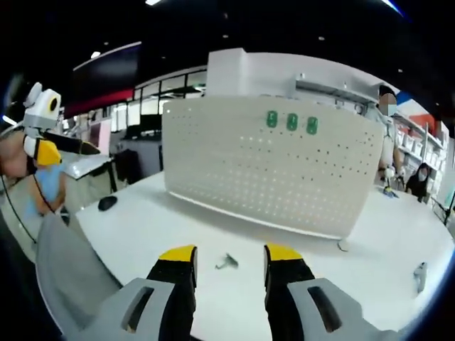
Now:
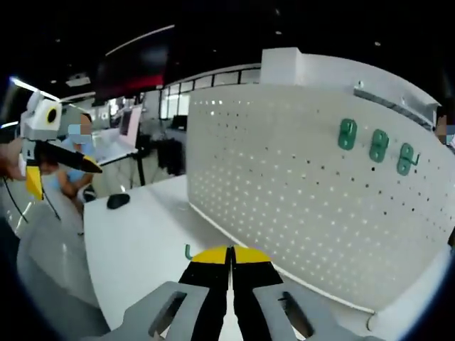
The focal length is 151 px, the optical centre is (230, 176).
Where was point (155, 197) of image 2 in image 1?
[139, 193]
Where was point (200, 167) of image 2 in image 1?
[176, 159]
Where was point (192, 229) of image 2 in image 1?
[177, 208]
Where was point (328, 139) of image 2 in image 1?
[261, 124]
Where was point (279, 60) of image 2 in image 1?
[224, 61]
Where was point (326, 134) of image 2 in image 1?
[259, 122]
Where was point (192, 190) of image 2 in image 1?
[169, 181]
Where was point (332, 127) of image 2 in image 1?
[260, 117]
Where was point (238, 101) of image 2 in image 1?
[202, 108]
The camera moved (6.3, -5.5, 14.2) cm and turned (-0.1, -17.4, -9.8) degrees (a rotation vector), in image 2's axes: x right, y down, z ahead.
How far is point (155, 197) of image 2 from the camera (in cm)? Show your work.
In image 1: (139, 193)
Lens distortion: too large to triangulate
Estimated depth ≈ 52.2 cm
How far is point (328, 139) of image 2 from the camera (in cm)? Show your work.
In image 1: (261, 124)
Lens distortion: too large to triangulate
Estimated depth ≈ 17.9 cm
